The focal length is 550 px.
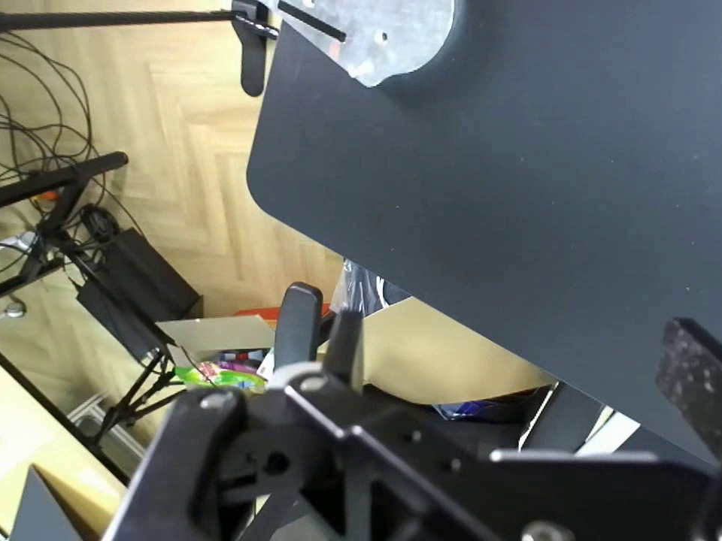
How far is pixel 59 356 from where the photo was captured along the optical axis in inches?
109.54

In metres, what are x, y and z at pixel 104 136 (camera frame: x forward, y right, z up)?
(2.100, -0.926, 0.488)

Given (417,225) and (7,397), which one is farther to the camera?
(7,397)

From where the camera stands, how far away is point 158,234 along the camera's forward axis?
7.200 ft

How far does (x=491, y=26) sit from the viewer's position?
60.9 cm

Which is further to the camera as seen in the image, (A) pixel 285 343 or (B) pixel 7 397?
(B) pixel 7 397

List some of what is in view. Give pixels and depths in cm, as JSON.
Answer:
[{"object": "metal plate", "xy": [400, 38], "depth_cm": 64.4}, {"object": "black tabletop", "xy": [565, 188], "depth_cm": 64.9}]

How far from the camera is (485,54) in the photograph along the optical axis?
0.624m

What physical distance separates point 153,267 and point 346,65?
65.81 inches

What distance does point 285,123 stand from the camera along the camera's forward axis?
78.4 centimetres

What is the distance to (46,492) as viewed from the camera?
1.499 meters

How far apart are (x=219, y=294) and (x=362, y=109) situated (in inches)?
63.11

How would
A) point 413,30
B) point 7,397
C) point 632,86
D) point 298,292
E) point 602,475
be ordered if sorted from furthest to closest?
1. point 7,397
2. point 298,292
3. point 413,30
4. point 632,86
5. point 602,475

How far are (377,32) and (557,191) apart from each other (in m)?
0.287

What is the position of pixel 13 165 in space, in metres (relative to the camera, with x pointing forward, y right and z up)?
(2.377, -1.398, 0.425)

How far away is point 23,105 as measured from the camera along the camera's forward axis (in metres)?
2.211

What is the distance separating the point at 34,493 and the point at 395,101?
1465mm

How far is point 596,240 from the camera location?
66.0 centimetres
